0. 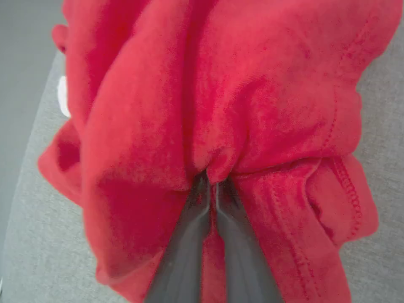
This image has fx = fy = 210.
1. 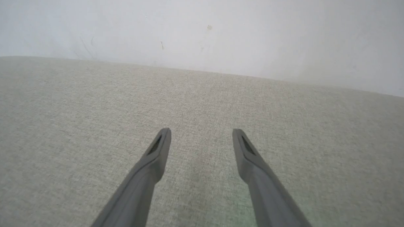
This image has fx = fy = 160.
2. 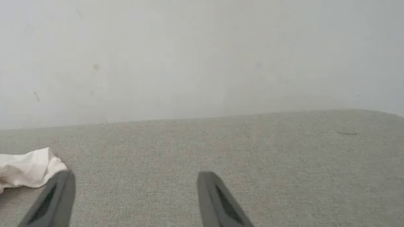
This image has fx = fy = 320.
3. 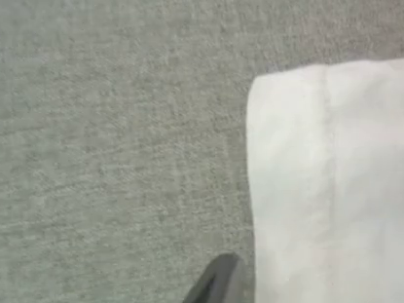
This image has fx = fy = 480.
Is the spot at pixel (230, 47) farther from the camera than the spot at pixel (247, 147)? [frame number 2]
Yep.

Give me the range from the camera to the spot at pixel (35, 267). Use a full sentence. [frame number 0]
From where the picture was taken, the spot at pixel (35, 267) is about 7.0 inches away.

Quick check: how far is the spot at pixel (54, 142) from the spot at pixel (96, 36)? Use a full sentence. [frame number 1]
The Euclidean distance from the spot at pixel (54, 142) to the spot at pixel (96, 36) measures 15.0 inches.

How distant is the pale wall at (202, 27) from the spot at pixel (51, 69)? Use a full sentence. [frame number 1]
The vector from the spot at pixel (51, 69) to the pale wall at (202, 27) has a length of 12.2 inches.

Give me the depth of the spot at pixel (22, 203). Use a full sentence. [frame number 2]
Seen from the camera, the spot at pixel (22, 203) lies at a depth of 11.2 inches.

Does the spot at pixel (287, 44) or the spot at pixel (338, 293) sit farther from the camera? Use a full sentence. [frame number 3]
For the spot at pixel (287, 44) versus the spot at pixel (338, 293), the deeper object is the spot at pixel (287, 44).

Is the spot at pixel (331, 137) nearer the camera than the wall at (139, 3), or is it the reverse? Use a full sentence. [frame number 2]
In the depth comparison of the spot at pixel (331, 137) and the wall at (139, 3), the closer one is the spot at pixel (331, 137).

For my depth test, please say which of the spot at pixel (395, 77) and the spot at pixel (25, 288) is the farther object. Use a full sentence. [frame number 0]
Between the spot at pixel (395, 77) and the spot at pixel (25, 288), the greater distance from the camera belongs to the spot at pixel (25, 288).

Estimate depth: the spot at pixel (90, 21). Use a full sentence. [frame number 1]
Seen from the camera, the spot at pixel (90, 21) lies at a depth of 15.6 inches.

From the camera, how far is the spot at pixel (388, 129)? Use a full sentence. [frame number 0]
In camera coordinates, the spot at pixel (388, 129) has a depth of 4.5 inches.

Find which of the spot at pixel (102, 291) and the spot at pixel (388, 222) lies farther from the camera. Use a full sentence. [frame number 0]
Between the spot at pixel (102, 291) and the spot at pixel (388, 222), the greater distance from the camera belongs to the spot at pixel (102, 291).

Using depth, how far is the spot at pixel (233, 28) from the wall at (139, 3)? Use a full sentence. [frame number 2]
The vector from the spot at pixel (233, 28) to the wall at (139, 3) has a length of 5.5 inches.

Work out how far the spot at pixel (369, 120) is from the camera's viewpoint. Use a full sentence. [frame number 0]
Judging by eye, the spot at pixel (369, 120) is 4.6 inches from the camera.

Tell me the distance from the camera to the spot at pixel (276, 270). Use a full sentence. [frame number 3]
The camera is separated from the spot at pixel (276, 270) by 4.4 inches.

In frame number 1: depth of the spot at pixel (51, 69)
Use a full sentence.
From the lens, the spot at pixel (51, 69) is about 12.0 inches away.

